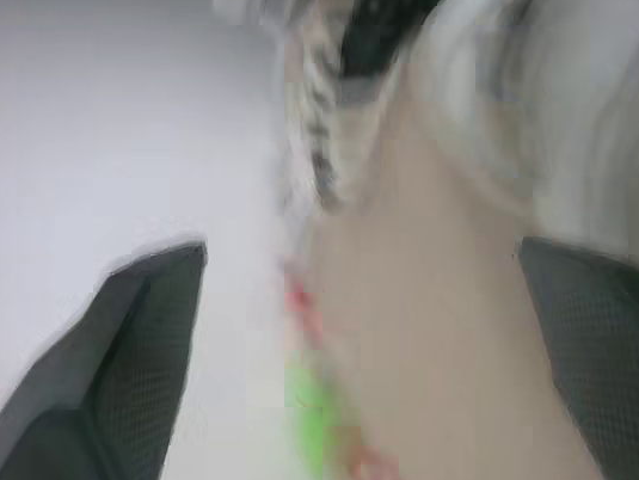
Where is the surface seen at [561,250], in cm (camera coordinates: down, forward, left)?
(0.2, 9.0, -4.7)

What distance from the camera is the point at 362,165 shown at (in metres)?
0.439

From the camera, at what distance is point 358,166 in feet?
1.443

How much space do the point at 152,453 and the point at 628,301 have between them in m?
0.077

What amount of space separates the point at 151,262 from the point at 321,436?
0.604 meters

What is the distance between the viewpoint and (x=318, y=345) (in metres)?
0.731

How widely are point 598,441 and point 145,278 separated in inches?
3.09

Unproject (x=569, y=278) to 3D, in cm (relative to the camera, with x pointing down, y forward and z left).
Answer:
(0.7, 8.5, -4.6)

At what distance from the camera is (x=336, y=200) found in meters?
0.477

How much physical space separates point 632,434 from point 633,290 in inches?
0.84

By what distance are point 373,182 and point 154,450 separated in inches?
15.74

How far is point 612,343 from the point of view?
7.3 cm

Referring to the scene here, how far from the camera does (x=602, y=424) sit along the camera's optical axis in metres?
0.076

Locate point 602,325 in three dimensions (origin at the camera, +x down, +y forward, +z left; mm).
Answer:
(14, 75, -46)

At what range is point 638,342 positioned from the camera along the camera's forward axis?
0.222 ft

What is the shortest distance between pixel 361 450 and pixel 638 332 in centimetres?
58.5

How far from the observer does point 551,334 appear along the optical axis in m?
0.093

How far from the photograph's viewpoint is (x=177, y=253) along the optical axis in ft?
0.284
